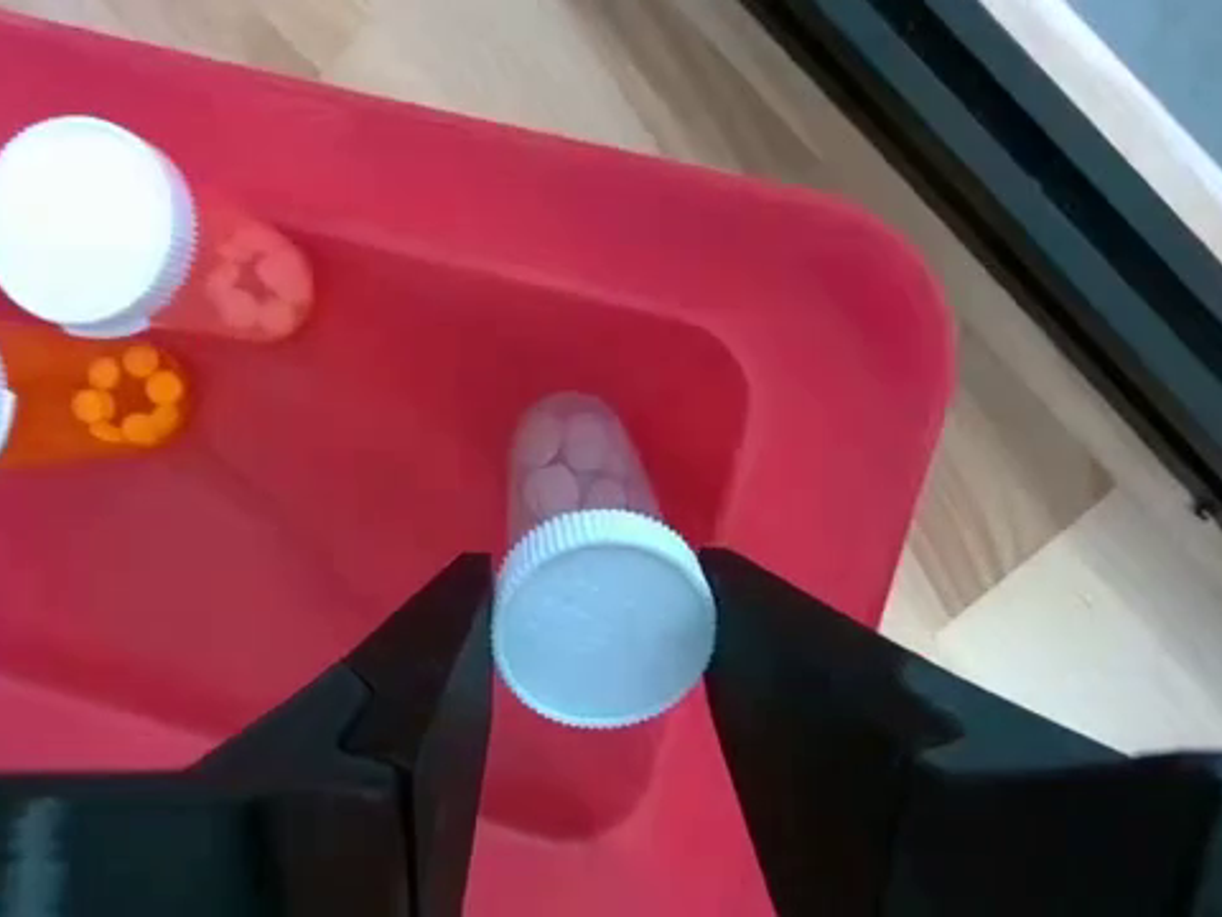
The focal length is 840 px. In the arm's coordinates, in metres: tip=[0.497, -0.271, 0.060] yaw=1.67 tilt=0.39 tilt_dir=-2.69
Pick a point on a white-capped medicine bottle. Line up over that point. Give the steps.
White-capped medicine bottle: at (596, 592)
Going straight down, the gripper lands at: (613, 597)
Offset right in the picture: about -0.001 m
Offset up in the picture: about 0.003 m
Picture right, in the arm's axes = (cos(yaw), sin(yaw)) = (cos(1.67), sin(1.67)) = (-0.099, 0.995)
Picture up, in the arm's axes = (-sin(yaw), cos(yaw)) = (-0.995, -0.099)
Move = offset right * picture right + offset up * picture up = -0.001 * (-0.099, 0.995) + 0.003 * (-0.995, -0.099) = (-0.003, -0.001) m
Target = tip + move = (0.497, -0.271) + (-0.003, -0.001) = (0.494, -0.272) m
Length of the move = sqrt((-0.003)^2 + (-0.001)^2) = 0.003 m
Lined up before the move (within 0.02 m)? 0.003 < 0.02, so yes
